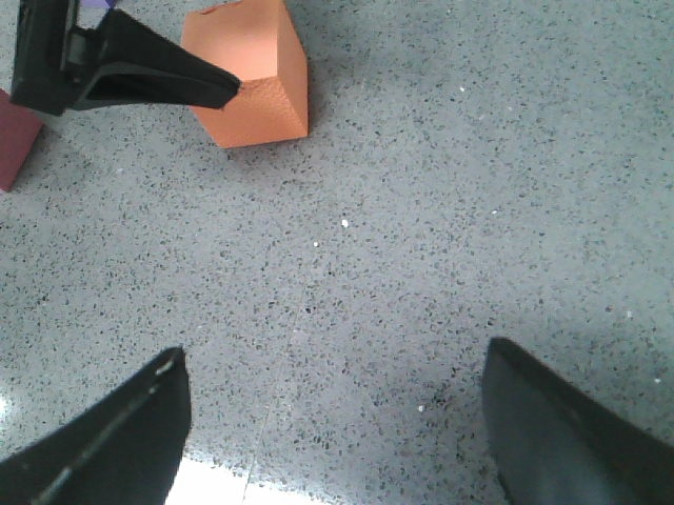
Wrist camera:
(1) Keeping the pink cube at (x=19, y=125) still, would the gripper need to go left to be in line with it?
A: No B: Yes
Solution: B
(2) Is the orange cube at (x=246, y=37) farther from the gripper's fingertips than 10 cm, taking the shortest straight path?
A: No B: Yes
Solution: B
(3) Moving forward 10 cm, would the gripper's fingertips go farther than the pink cube at (x=19, y=125)?
A: No B: Yes
Solution: A
(4) To get the pink cube at (x=19, y=125) onto the orange cube at (x=246, y=37), is the required image direction down or up?
A: up B: down
Solution: A
